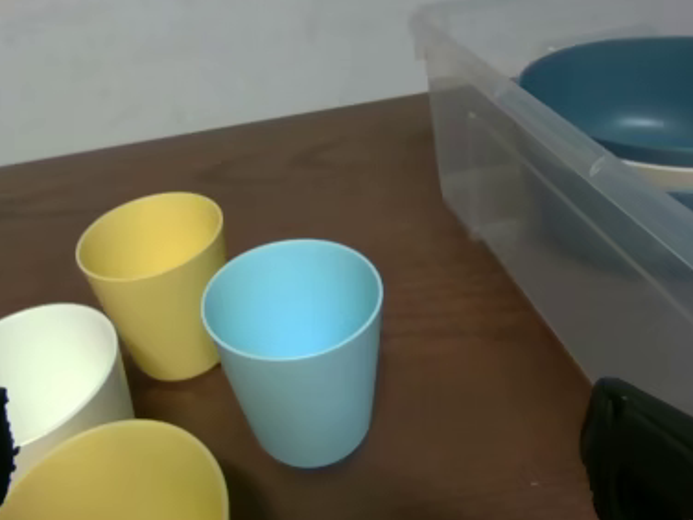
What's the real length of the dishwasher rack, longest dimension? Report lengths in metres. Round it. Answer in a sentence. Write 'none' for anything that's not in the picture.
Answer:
none
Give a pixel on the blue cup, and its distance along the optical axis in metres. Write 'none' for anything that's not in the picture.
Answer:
293,338, 0.30 m
